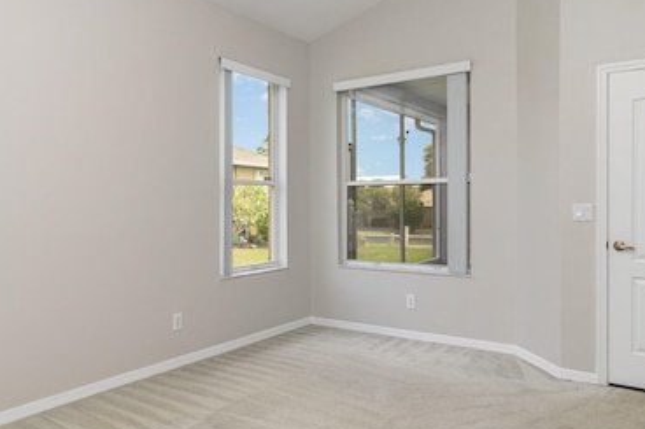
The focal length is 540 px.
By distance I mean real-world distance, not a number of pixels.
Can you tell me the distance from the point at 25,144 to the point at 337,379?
2.53 meters

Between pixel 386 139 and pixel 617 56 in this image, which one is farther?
pixel 386 139

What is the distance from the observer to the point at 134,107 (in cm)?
377

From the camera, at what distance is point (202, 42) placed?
4.31 meters

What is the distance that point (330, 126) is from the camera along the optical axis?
212 inches

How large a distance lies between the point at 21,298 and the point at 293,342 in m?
2.38

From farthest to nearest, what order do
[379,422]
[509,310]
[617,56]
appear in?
[509,310] → [617,56] → [379,422]

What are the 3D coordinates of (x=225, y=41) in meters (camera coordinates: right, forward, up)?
(-0.83, 4.52, 1.47)

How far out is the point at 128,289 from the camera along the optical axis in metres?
3.75

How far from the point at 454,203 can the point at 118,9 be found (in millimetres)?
3077

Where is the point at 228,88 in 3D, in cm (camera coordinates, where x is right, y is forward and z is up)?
(-80, 456, 107)

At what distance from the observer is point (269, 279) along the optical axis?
5.06 m

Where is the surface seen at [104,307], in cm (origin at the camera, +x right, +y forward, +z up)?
(-147, 359, -62)

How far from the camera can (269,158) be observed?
17.1ft

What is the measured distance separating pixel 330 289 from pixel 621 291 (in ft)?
8.61

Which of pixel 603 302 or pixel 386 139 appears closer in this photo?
pixel 603 302

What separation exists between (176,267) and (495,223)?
261cm

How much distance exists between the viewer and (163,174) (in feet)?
13.2

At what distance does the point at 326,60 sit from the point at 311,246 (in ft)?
6.19

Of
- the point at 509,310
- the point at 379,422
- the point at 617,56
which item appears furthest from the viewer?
the point at 509,310

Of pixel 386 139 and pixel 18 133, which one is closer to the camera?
pixel 18 133

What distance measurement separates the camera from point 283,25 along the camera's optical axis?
5.03 metres

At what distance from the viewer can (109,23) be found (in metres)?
3.60
